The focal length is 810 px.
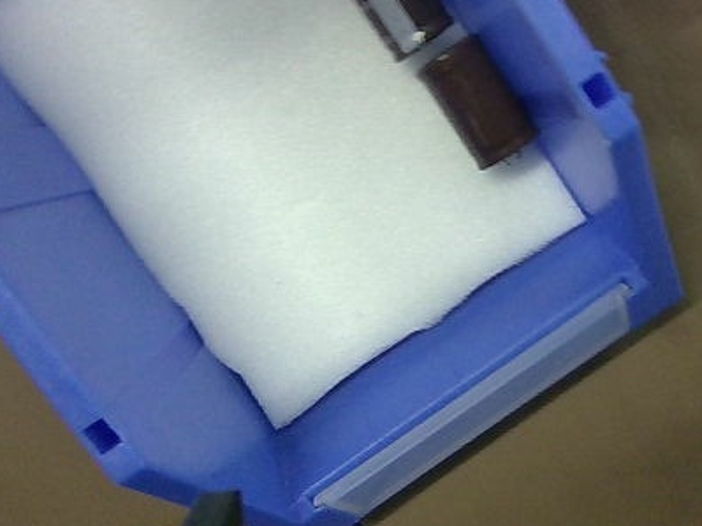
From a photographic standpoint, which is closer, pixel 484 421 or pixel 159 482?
pixel 159 482

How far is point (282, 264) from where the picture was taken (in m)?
0.372

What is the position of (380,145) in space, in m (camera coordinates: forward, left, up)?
(0.360, -0.013, 0.052)

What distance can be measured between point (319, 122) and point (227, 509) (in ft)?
0.791

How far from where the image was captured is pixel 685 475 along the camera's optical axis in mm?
407

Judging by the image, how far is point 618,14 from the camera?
36.8 centimetres

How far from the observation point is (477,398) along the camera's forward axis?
0.335m

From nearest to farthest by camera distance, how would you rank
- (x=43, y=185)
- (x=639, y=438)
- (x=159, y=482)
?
1. (x=159, y=482)
2. (x=43, y=185)
3. (x=639, y=438)

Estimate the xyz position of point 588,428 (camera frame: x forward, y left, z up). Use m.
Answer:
(0.405, -0.119, -0.083)

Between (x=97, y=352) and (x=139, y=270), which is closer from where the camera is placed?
(x=97, y=352)

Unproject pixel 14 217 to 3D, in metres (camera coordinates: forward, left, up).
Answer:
(0.296, 0.116, 0.016)

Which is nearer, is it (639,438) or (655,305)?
(655,305)

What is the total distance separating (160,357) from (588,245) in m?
0.184

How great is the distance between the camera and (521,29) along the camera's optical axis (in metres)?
0.250

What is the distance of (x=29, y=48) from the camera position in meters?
0.357

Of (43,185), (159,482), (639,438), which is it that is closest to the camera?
(159,482)

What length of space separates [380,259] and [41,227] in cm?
14.0

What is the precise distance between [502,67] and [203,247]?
153 millimetres

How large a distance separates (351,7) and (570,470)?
25.0 centimetres

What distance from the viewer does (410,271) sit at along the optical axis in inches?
14.56

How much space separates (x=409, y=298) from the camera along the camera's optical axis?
372 millimetres

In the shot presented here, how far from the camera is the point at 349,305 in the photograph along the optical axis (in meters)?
0.374

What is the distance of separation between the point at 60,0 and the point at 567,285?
0.247m
